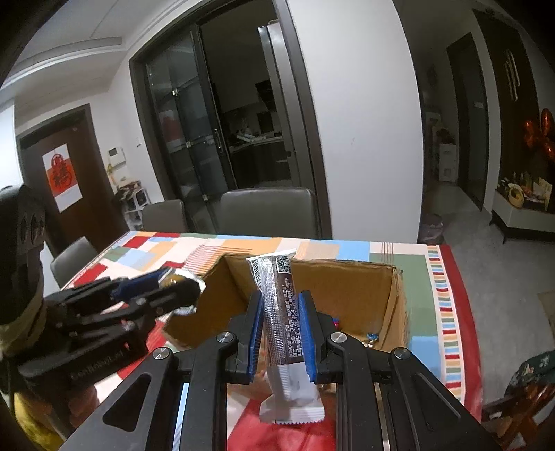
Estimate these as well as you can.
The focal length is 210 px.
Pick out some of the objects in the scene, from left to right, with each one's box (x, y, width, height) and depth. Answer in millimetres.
1. white wall intercom: [108, 147, 18, 20]; 1735 mm
2. dark gray chair: [143, 199, 45, 34]; 868 mm
3. cardboard box: [164, 254, 244, 97]; 248 mm
4. dark gray chair: [220, 187, 99, 52]; 645 mm
5. trash bin: [418, 213, 26, 32]; 1304 mm

